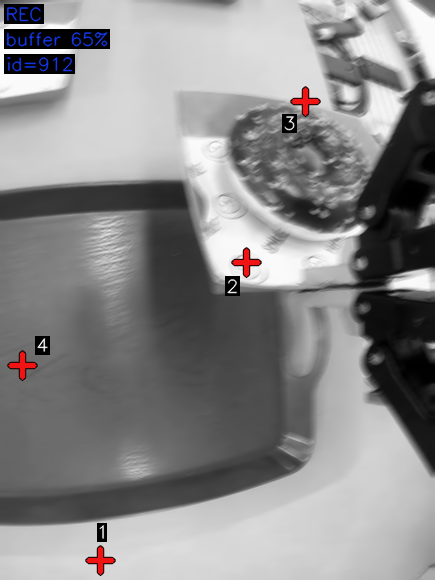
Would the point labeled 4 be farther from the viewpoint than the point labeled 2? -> Yes
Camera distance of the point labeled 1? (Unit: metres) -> Roughly 0.251 m.
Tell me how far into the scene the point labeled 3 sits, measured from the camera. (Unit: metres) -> Its depth is about 0.344 m.
